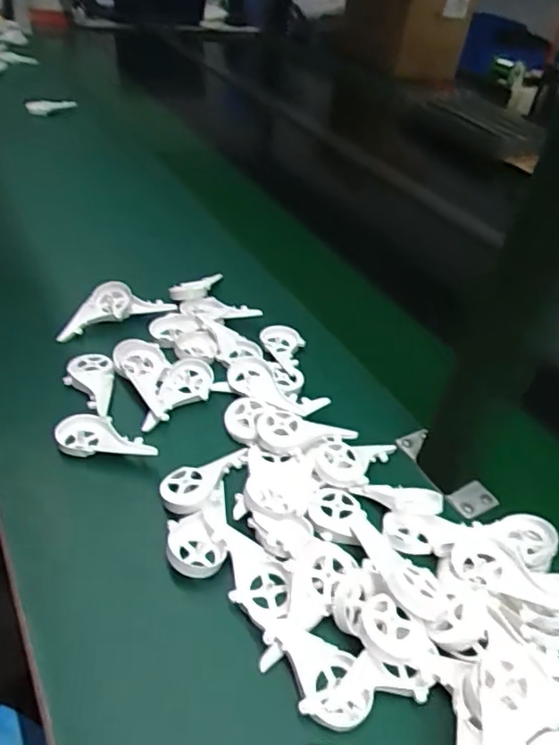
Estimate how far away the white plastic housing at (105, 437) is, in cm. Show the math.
Endpoints: (59, 450), (157, 448)
True span ≈ 8.7 cm
Span in pixels = √((157 − 59)² + (450 − 448)²) = 98 px
Focal length ≈ 570 px
Distance = focal length × true span / span in pixels = 570 × 8.7 / 98 = 50.6 cm
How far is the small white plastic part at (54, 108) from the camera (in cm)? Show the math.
Endpoints: (24, 106), (77, 106)
True span ≈ 10.2 cm
Span in pixels = 77 − 24 = 53 px
Distance = focal length × true span / span in pixels = 570 × 10.2 / 53 = 109.7 cm
